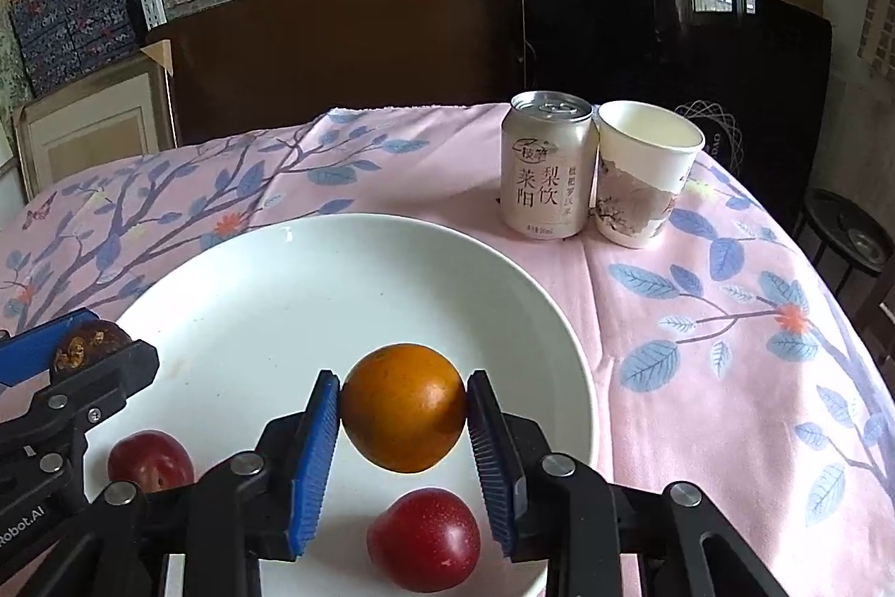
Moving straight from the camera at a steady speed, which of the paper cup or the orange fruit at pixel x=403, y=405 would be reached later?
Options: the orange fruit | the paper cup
the paper cup
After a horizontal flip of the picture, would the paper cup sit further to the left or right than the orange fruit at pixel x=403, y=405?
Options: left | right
left
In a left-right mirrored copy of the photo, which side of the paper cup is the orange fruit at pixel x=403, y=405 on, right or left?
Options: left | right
right
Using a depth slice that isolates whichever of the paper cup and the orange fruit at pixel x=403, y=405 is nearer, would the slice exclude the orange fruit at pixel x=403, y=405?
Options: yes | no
no
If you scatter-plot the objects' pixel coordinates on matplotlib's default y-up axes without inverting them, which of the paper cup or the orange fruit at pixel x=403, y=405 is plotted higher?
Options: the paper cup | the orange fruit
the orange fruit
